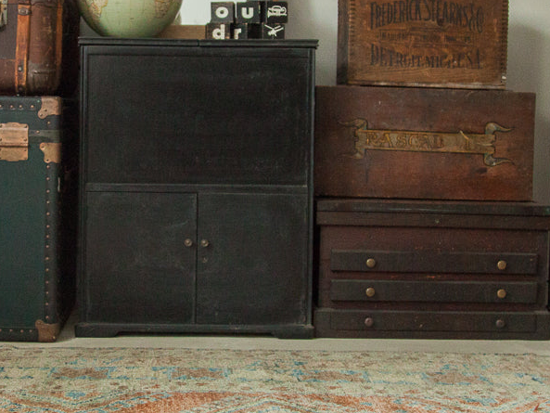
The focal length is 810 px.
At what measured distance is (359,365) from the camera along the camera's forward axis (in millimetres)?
2652

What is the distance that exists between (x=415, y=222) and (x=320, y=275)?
39 centimetres

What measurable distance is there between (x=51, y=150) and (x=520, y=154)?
5.75ft

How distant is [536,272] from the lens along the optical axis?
309cm

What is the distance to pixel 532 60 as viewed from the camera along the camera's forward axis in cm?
366

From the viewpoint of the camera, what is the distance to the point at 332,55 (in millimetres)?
3558

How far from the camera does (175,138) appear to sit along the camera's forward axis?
283cm

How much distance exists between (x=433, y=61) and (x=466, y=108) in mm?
224

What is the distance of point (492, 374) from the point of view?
8.56 ft

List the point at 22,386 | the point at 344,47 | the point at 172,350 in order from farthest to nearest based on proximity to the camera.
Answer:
the point at 344,47 → the point at 172,350 → the point at 22,386

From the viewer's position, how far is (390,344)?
2957 millimetres

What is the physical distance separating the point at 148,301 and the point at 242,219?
44cm

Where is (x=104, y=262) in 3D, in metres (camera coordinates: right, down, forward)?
(-0.61, 0.19, 2.83)

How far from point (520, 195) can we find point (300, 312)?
0.96 meters

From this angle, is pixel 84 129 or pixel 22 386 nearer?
pixel 22 386

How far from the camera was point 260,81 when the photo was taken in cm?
285

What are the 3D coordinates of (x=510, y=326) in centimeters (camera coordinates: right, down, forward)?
(82, 41, 308)

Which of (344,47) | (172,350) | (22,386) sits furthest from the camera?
(344,47)

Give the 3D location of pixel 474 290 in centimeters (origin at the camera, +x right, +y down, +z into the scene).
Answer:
(70, 29, 305)

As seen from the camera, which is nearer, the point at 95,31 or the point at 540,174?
the point at 95,31

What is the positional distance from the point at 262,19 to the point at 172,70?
17.2 inches

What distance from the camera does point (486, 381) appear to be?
2530mm

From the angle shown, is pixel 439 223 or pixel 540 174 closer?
pixel 439 223
